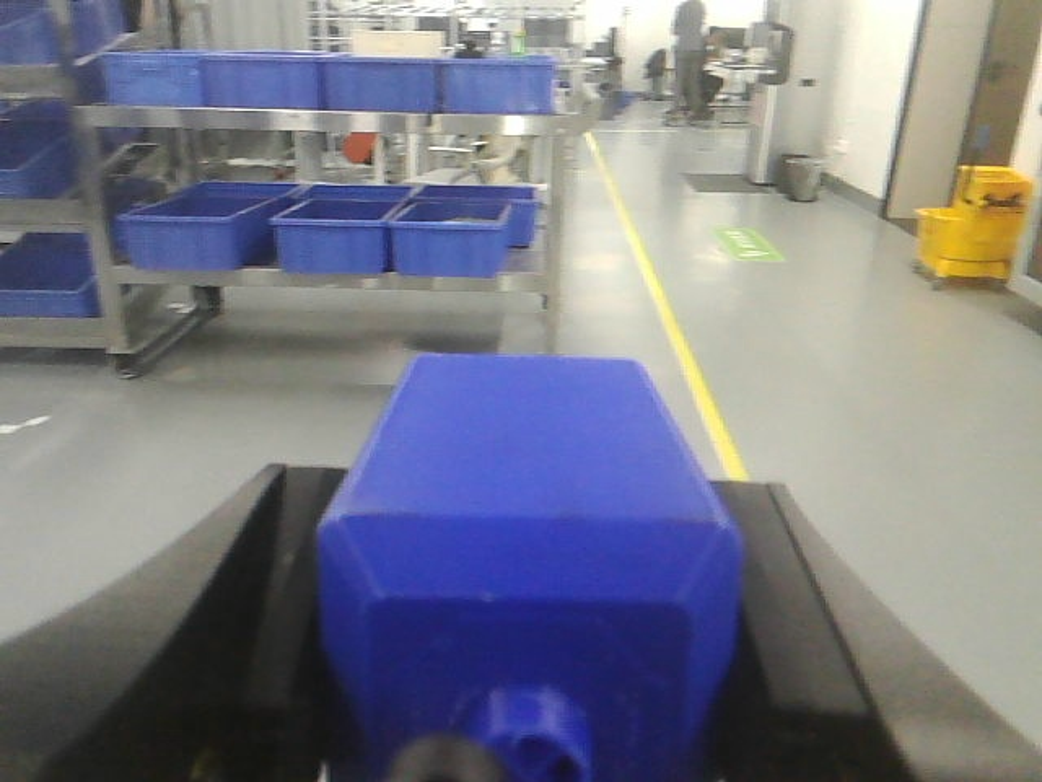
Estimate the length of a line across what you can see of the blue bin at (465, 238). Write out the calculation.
Physical size ≈ 34.5 cm
Endpoints: (393, 238), (507, 238)
Size in pixels = 507 - 393 = 114 px
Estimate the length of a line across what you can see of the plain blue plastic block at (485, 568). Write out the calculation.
Physical size ≈ 4.2 cm
Endpoints: (319, 568), (739, 568)
Size in pixels = 739 - 319 = 420 px
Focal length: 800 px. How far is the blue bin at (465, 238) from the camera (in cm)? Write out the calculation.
Distance from the camera = focal length × physical size / size in pixels = 800 × 34.5 / 114 = 242.1 cm
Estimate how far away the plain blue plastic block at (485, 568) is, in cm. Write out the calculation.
Distance from the camera = focal length × physical size / size in pixels = 800 × 4.2 / 420 = 8.0 cm
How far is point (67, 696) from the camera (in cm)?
6.1
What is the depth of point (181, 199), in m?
2.82
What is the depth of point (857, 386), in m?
2.67
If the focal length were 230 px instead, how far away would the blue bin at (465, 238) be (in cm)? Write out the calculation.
Distance from the camera = focal length × physical size / size in pixels = 230 × 34.5 / 114 = 69.6 cm
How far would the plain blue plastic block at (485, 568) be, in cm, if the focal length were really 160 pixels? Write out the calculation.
Distance from the camera = focal length × physical size / size in pixels = 160 × 4.2 / 420 = 1.6 cm
